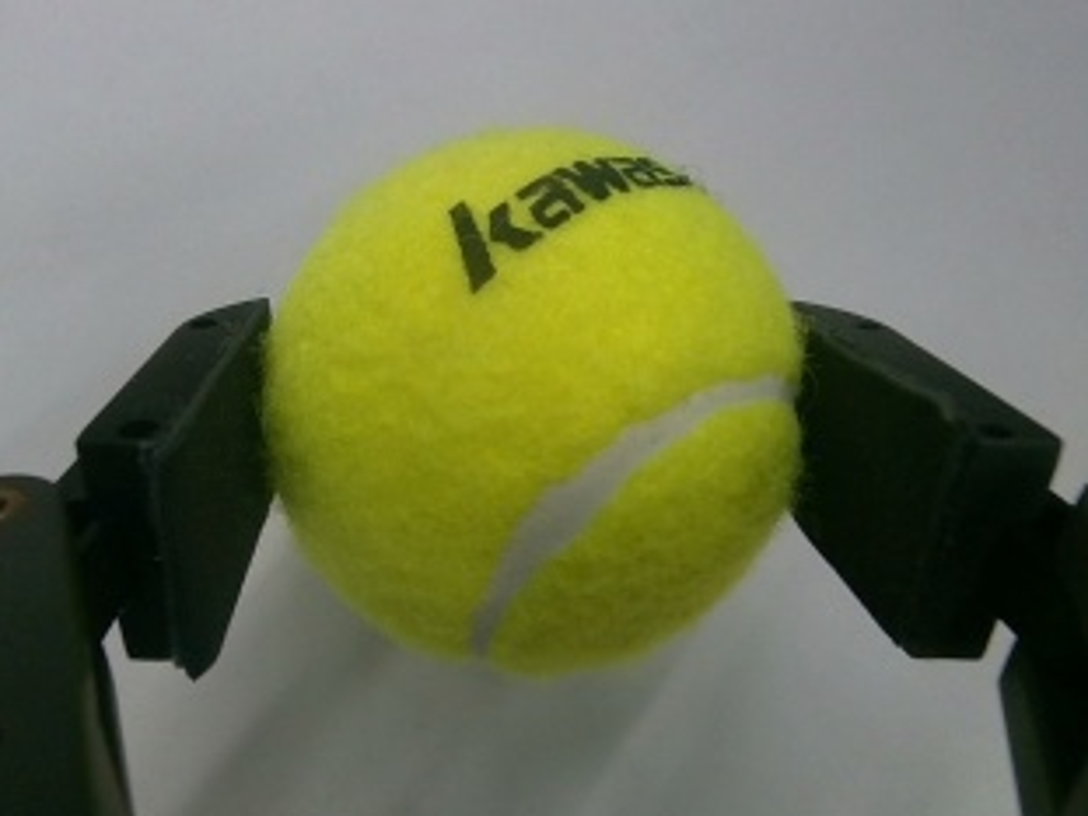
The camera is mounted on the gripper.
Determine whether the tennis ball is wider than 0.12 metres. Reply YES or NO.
NO

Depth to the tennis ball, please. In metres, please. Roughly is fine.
0.06 metres

